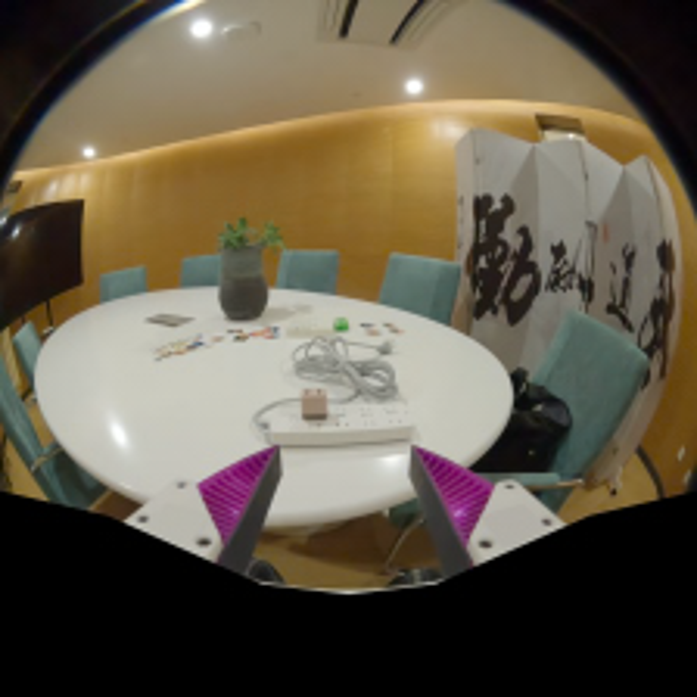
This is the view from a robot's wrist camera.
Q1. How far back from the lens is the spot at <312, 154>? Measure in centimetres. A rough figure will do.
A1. approximately 261 centimetres

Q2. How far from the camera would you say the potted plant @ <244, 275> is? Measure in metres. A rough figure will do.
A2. approximately 0.91 metres

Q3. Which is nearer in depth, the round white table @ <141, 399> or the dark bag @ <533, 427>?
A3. the round white table

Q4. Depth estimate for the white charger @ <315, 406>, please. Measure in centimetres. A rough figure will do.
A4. approximately 40 centimetres

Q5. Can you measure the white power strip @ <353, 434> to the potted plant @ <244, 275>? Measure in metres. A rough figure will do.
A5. approximately 0.76 metres

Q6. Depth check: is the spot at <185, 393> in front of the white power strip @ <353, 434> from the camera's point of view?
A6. no

